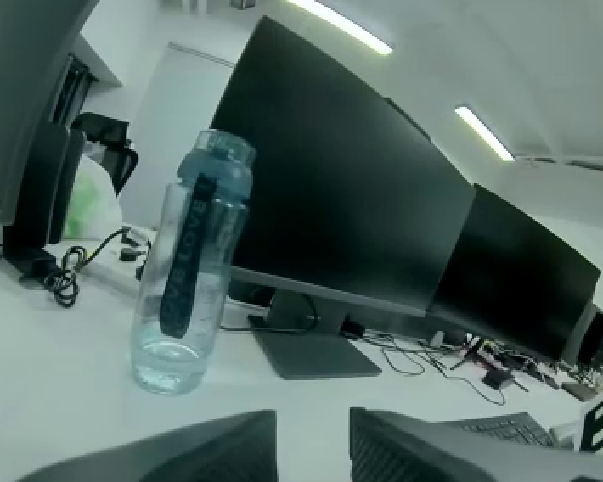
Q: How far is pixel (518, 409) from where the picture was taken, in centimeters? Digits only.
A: 40.5
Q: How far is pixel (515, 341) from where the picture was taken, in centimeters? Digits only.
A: 60.3
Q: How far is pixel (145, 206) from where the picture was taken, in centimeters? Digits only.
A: 245.1
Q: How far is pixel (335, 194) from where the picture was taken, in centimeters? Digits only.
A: 36.3
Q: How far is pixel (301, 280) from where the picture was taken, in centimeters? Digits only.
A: 37.2
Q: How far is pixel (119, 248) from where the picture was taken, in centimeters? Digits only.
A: 54.8
